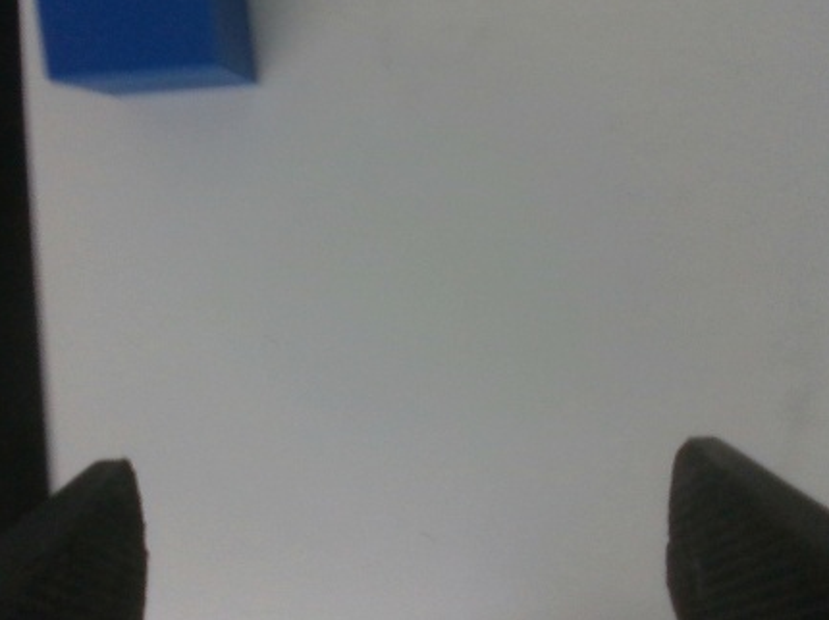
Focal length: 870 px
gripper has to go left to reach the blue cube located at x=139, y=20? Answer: Yes
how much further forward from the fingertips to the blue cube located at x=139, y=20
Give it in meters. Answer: About 0.150 m
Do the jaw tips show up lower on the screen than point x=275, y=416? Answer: Yes
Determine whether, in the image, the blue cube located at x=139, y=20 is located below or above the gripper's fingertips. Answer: Above
